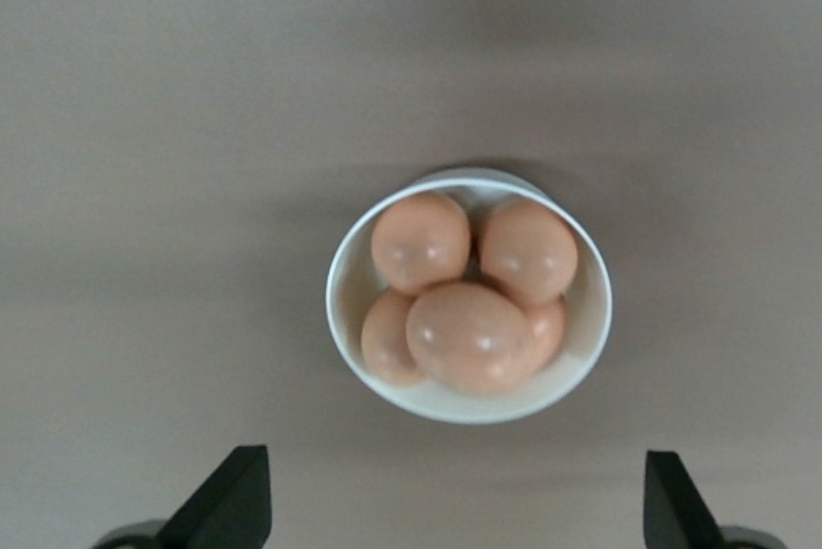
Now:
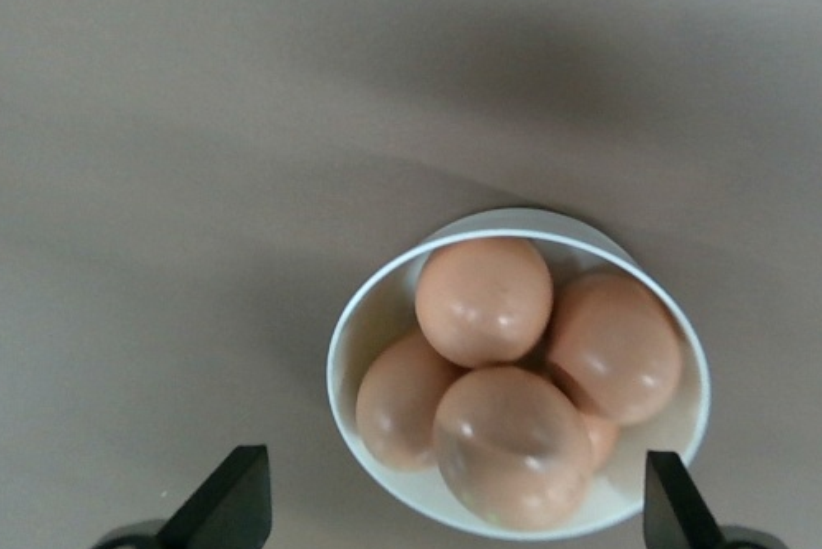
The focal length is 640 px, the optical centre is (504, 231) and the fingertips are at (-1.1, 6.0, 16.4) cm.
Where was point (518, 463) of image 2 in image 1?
[473, 347]
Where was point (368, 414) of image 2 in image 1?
[372, 354]
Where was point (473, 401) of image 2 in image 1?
[428, 313]
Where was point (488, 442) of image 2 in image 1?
[447, 339]
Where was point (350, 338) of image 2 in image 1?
[342, 298]
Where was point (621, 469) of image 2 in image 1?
[573, 340]
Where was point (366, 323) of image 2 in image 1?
[351, 287]
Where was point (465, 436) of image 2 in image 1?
[428, 338]
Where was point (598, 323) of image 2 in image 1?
[508, 236]
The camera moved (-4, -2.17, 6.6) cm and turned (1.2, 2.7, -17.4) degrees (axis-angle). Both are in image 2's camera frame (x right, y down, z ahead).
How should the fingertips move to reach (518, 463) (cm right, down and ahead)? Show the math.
Same point in image 1: (473, 347)
Lens distortion: small
With the camera's turn undone = (473, 347) rotated by (-1.2, -2.7, 17.4) degrees = (407, 342)
Shift in y = 342 - 463 = -121 px
Pixels from centre = 342 - 231 = 111 px
Depth = (focal length · move down - pixels from centre · move ahead) / shift = (640 · (-2.17) - 111 · 6.6) / (-121) = (-1388.8 - 732.6) / (-121) = -2121.4 / (-121) = 17.5 cm
Right of the camera = (x - centre x) · depth / focal length = (518 - 504) · 17.5 / 640 = 0.4 cm
Down from the camera = (y - centre y) · depth / focal length = (463 - 231) · 17.5 / 640 = 6.3 cm
Offset = (right, down, depth) - fingertips = (0.4, 6.3, 17.5) - (-1.1, 6.0, 16.4) = (1.5, 0.3, 1.1) cm
Is that point where the fingertips would close? maybe
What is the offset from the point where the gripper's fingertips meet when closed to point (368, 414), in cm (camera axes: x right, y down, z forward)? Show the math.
Same point in image 1: (372, 354)
Lens distortion: small
With the camera's turn undone = (372, 354) rotated by (-1.2, -2.7, 17.4) degrees = (307, 319)
Shift in y = 319 - 414 = -95 px
Pixels from centre = 319 - 231 = 88 px
Depth = (focal length · move down - pixels from centre · move ahead) / shift = (640 · (-2.17) - 88 · 6.6) / (-95) = (-1388.8 - 580.8) / (-95) = -1969.6 / (-95) = 20.7 cm
Right of the camera = (x - centre x) · depth / focal length = (368 - 504) · 20.7 / 640 = -4.4 cm
Down from the camera = (y - centre y) · depth / focal length = (414 - 231) · 20.7 / 640 = 5.9 cm
Offset = (right, down, depth) - fingertips = (-4.4, 5.9, 20.7) - (-1.1, 6.0, 16.4) = (-3.3, -0.1, 4.3) cm
Is that point where the fingertips would close? no
